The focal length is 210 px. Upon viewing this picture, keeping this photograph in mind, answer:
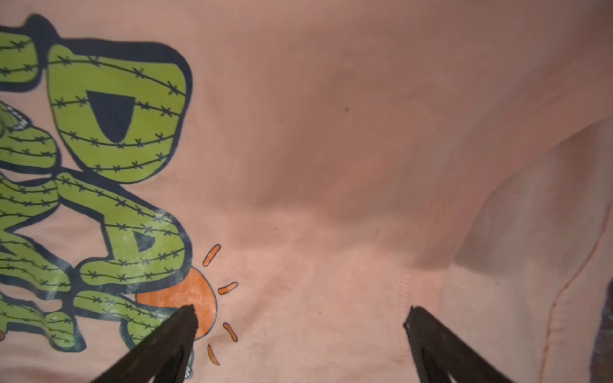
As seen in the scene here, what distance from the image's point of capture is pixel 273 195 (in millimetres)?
114

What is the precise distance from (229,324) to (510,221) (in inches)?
6.48

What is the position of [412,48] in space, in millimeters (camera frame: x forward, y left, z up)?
(93, -49, 58)

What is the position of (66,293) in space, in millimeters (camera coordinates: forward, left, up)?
(139, 150, -61)

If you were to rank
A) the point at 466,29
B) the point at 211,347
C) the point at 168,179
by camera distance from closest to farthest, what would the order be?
the point at 466,29, the point at 168,179, the point at 211,347

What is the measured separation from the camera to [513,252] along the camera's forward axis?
11.1cm

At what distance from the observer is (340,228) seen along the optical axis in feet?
0.387

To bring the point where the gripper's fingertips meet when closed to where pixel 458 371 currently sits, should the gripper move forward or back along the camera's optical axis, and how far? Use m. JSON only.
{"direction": "back", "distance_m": 0.030}

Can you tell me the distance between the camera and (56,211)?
124 mm

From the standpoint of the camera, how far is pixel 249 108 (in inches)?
4.03

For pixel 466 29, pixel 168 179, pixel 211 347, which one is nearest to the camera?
pixel 466 29

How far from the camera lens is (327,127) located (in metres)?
0.103

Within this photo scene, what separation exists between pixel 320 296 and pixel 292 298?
1.7 cm

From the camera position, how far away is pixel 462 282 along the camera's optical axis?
0.387 feet

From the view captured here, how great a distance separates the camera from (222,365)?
0.472 ft

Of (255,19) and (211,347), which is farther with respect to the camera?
(211,347)

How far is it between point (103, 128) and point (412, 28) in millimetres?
153

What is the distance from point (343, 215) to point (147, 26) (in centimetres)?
12.4

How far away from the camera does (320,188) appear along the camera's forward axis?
11.2 cm

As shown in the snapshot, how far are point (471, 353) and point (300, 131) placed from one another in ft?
0.320

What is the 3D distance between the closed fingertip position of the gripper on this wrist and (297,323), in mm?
44

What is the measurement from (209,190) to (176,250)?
4.2 centimetres

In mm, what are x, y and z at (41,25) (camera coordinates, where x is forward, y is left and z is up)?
(100, 119, 73)

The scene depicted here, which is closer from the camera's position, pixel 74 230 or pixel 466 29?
pixel 466 29

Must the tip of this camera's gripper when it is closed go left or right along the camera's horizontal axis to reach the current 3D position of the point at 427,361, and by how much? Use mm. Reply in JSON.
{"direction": "right", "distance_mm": 49}

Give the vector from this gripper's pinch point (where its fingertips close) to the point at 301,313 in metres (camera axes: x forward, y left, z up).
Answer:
(0.035, -0.003, -0.017)
